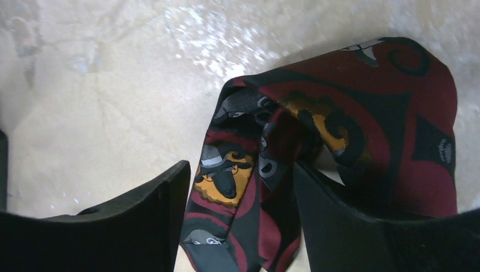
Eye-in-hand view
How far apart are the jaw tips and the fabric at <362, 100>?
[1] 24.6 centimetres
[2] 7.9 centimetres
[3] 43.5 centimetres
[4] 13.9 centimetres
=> 2
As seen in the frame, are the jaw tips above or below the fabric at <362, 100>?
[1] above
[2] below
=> 2
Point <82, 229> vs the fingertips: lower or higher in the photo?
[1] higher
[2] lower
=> 2
